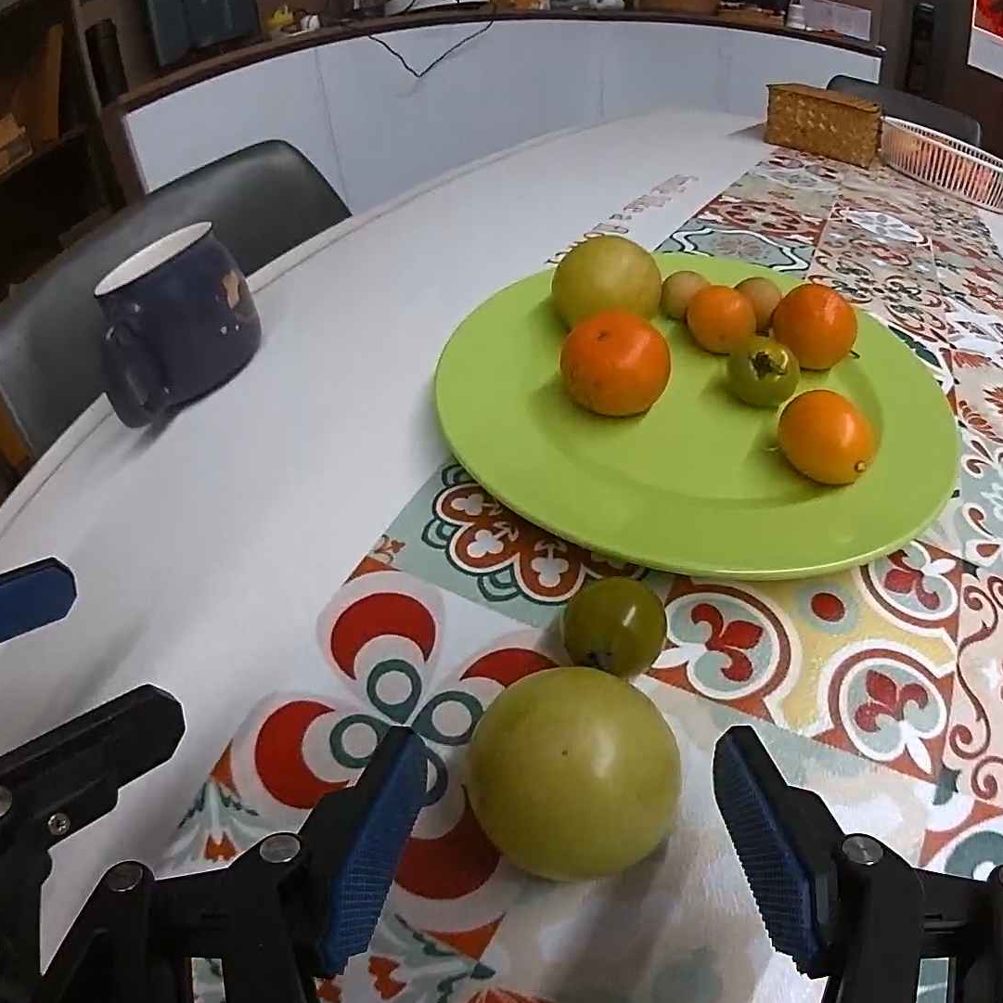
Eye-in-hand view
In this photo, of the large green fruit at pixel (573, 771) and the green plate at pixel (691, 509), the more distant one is the green plate.
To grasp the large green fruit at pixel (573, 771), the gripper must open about 4.4 cm.
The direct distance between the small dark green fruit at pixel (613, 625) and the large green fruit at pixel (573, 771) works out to 4.8 cm.
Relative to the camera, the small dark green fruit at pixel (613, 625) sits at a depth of 14.4 cm.
